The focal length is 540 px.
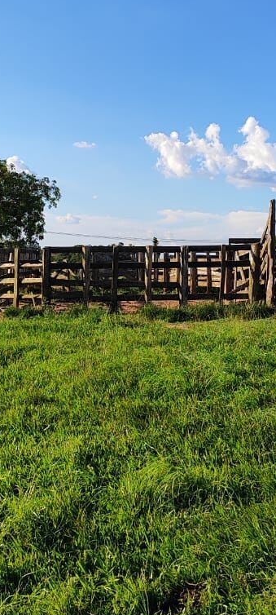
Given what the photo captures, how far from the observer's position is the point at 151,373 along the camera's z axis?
7380mm

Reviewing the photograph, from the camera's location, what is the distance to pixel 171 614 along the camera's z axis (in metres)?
3.31

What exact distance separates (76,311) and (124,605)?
11287 mm

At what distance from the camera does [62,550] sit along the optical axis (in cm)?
398

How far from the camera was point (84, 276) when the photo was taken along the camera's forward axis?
1764 centimetres

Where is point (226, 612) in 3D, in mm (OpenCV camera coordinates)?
(516, 1749, 3241)

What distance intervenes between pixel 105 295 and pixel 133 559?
15.1m

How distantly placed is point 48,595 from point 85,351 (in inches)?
217

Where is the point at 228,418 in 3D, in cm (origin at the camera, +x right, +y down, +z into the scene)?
(95, 115, 573)

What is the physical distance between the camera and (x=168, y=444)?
17.4 ft

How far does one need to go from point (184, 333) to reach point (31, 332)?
3.16m

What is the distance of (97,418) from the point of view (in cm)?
603

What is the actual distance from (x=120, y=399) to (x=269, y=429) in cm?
187

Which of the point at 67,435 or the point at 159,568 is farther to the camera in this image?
the point at 67,435

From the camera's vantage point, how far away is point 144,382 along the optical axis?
6.94 m

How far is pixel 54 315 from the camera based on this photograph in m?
14.2

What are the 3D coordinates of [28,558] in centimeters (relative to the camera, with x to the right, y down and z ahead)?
(-74, 171, 387)

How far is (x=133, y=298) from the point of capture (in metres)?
18.5

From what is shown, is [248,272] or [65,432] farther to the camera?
[248,272]

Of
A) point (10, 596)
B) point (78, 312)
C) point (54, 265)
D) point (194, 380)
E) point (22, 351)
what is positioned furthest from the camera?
point (54, 265)

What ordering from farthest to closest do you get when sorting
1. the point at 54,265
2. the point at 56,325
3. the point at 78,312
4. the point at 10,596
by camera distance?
the point at 54,265
the point at 78,312
the point at 56,325
the point at 10,596

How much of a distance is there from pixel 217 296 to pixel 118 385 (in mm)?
12047

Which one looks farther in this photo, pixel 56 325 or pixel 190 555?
pixel 56 325
